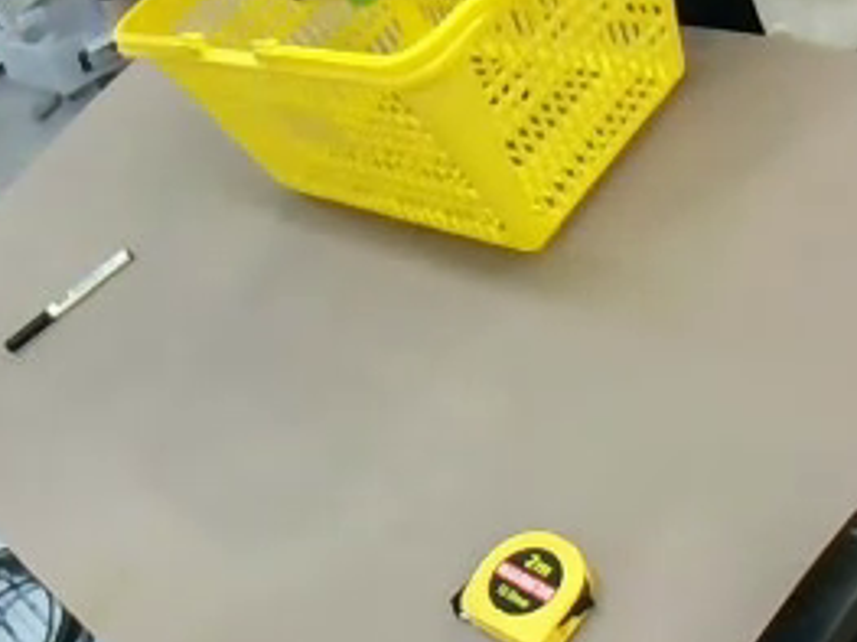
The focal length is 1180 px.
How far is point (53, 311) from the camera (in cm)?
98.3
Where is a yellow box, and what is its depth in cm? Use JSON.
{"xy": [464, 105], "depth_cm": 63.2}
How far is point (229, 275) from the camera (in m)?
0.90
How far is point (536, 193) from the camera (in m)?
0.70
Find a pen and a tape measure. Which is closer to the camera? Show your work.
Pen: at (21, 340), depth ≈ 98.2 cm
Tape measure: at (529, 594), depth ≈ 56.7 cm
Compare the depths: 56.7 < 98.2
Answer: tape measure
